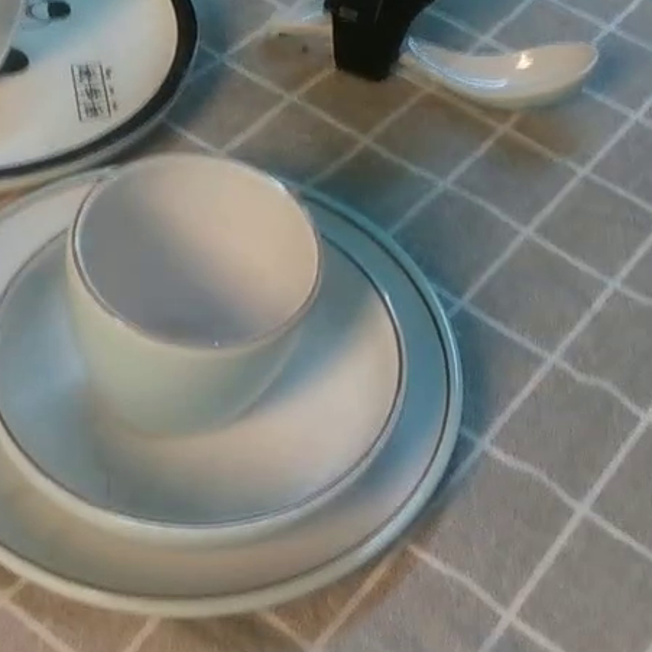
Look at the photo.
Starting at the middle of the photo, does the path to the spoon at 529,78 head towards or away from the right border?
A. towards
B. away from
A
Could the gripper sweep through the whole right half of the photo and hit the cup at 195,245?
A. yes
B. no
B
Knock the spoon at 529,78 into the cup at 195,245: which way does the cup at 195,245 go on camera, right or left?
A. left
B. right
A
